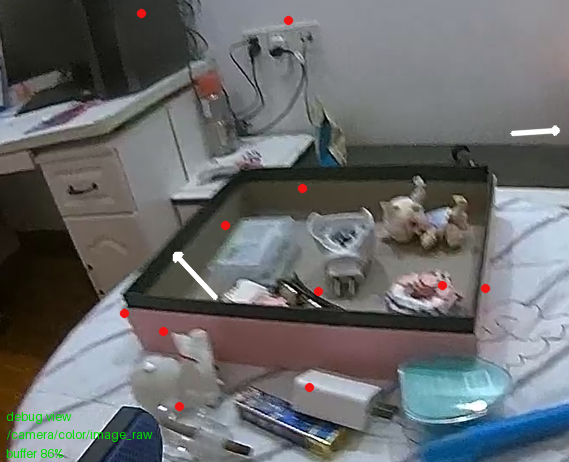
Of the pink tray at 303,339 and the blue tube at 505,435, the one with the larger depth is the pink tray.
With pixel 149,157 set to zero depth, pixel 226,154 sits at 23.3 cm.
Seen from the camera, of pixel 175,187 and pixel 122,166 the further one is pixel 175,187.
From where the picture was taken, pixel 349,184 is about 54.9 cm away.
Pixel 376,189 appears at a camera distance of 53.9 cm.
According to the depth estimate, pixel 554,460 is 25.6 cm from the camera.
